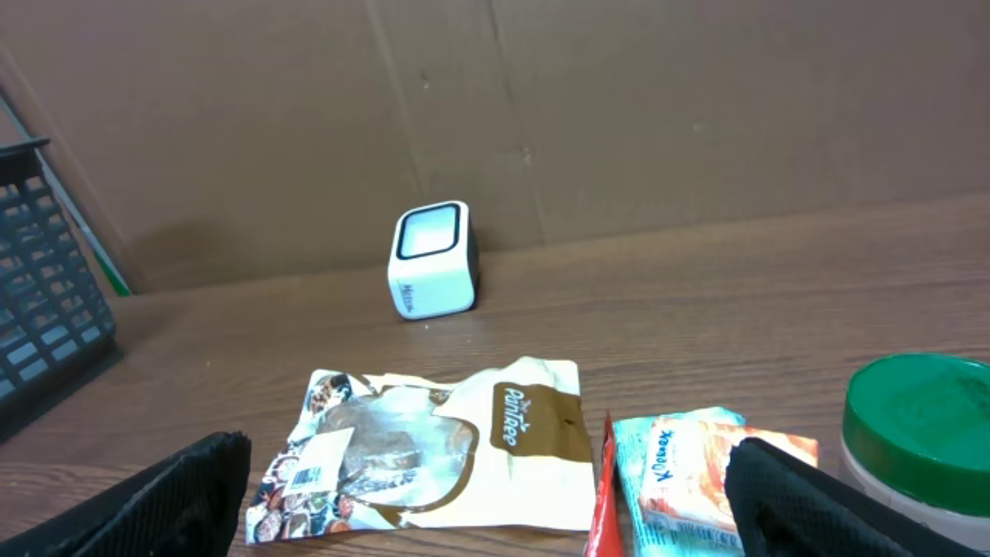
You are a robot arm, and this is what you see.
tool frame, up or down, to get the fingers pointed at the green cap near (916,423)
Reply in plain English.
To aim directly at the green cap near (916,423), the end effector must shift, in its own frame, down.

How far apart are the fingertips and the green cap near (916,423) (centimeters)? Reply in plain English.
From the end effector fingertips to the green cap near (916,423) it is 19.4 cm.

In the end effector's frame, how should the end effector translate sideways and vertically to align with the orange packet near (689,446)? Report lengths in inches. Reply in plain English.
Aligning the claw with the orange packet near (689,446) in the tool frame takes 3.8 in right and 4.2 in down.

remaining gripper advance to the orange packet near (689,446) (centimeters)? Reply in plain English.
Along the tool axis, the orange packet near (689,446) sits beyond the tool tip by 11.7 cm.

